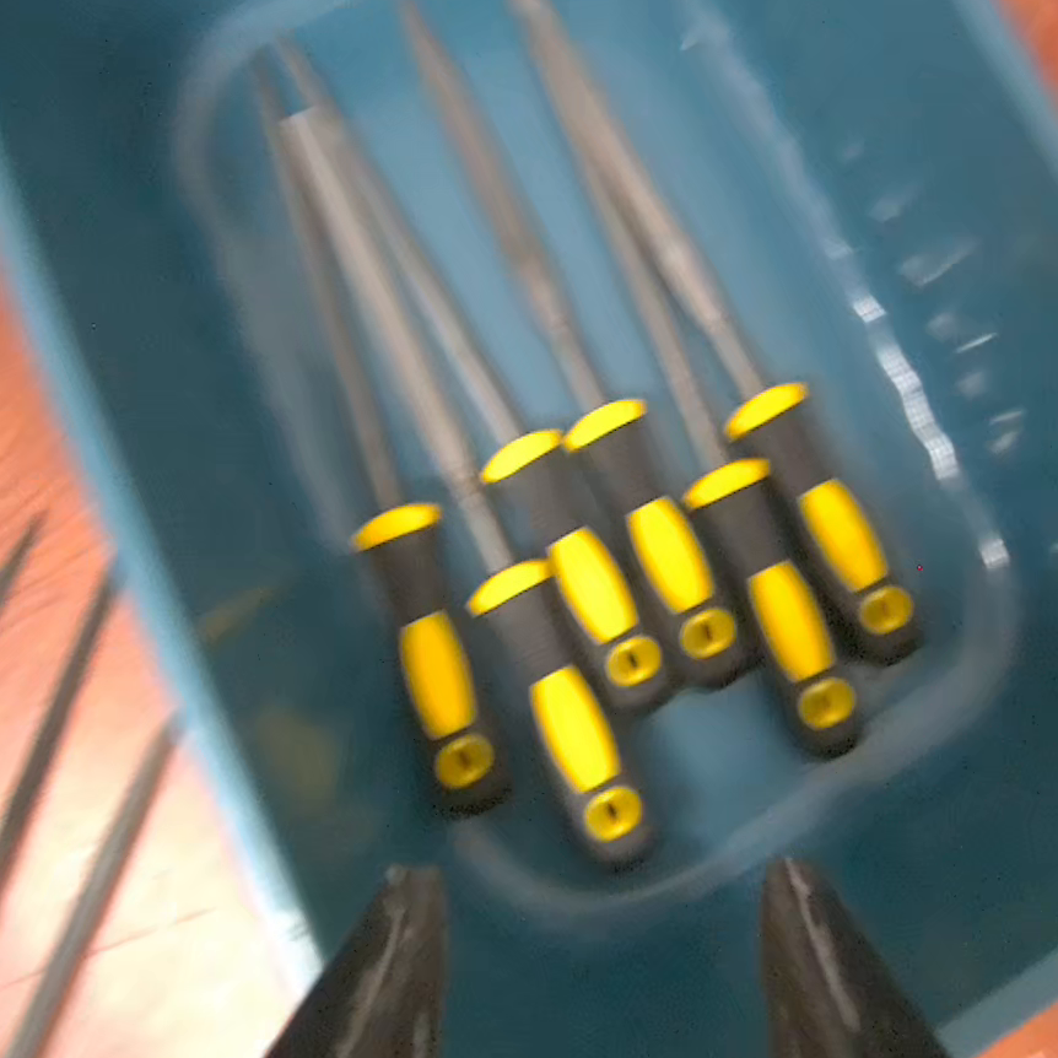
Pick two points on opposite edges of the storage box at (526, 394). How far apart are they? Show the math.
Real span ~ 16.8 cm
Edges: (142, 610), (1051, 101)
Apparent span = sqrt((1051 - 142)**2 + (610 - 101)**2) = 1042 px
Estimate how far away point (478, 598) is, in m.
0.176
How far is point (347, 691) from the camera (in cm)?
17.0
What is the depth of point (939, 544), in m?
0.190
